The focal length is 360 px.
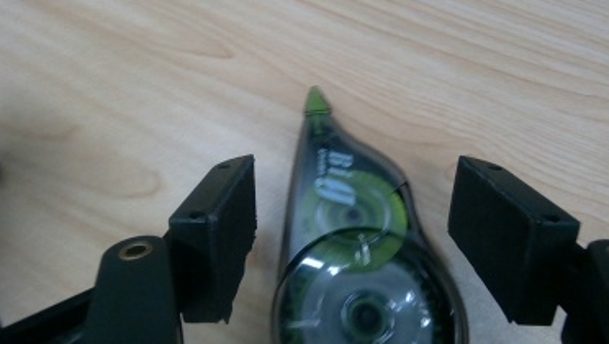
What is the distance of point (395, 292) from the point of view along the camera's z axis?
9.0cm

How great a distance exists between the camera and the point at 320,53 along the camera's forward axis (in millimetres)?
154

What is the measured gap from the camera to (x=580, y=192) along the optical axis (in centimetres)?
12.0

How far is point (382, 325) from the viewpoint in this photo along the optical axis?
0.086m

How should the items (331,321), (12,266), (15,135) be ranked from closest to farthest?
1. (331,321)
2. (12,266)
3. (15,135)

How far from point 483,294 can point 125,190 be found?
11.8 cm

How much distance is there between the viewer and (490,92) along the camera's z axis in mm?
143

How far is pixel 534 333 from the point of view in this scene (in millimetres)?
98

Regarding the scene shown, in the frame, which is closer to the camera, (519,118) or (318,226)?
(318,226)

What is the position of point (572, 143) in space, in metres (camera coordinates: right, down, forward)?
(0.102, -0.011, 0.130)

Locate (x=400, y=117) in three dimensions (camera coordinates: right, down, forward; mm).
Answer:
(37, -21, 136)

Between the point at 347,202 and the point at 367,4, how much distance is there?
0.115 m

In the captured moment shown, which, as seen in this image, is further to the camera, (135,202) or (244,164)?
(135,202)

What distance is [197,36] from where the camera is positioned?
0.522ft

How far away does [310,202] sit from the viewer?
4.10 inches

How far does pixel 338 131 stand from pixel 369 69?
47mm

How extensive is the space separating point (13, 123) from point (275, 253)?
0.363 feet

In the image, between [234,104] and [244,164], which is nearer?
[244,164]

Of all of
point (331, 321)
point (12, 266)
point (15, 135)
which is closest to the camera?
point (331, 321)

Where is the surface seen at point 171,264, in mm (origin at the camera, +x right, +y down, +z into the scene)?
(-25, 17, 67)

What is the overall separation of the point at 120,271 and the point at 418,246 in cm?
7.1

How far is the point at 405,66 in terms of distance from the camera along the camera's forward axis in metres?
0.150

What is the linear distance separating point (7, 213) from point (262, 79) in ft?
0.321
